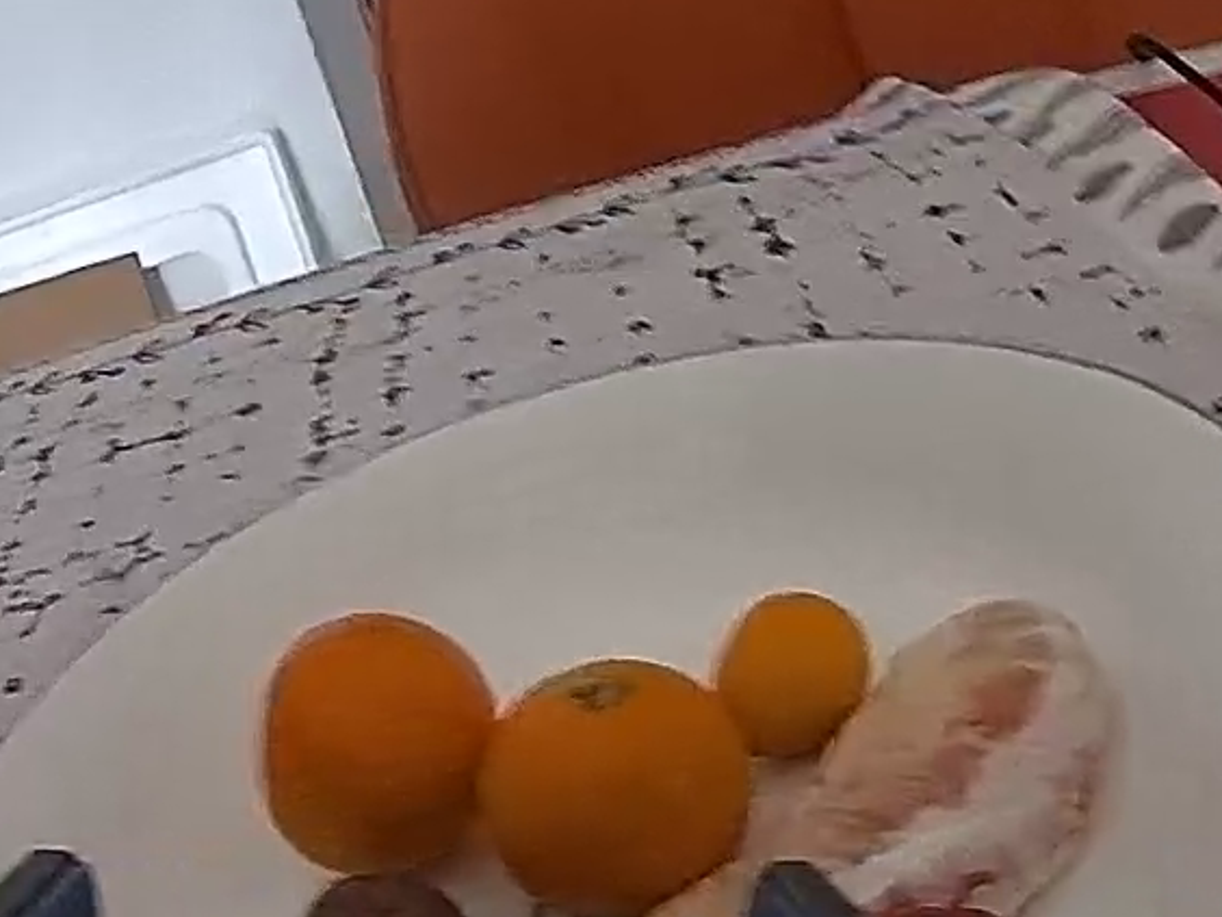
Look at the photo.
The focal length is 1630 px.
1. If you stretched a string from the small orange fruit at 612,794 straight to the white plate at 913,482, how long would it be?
9.1 cm.
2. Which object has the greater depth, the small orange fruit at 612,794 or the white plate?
The white plate.
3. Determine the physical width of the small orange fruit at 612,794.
3.7 cm.
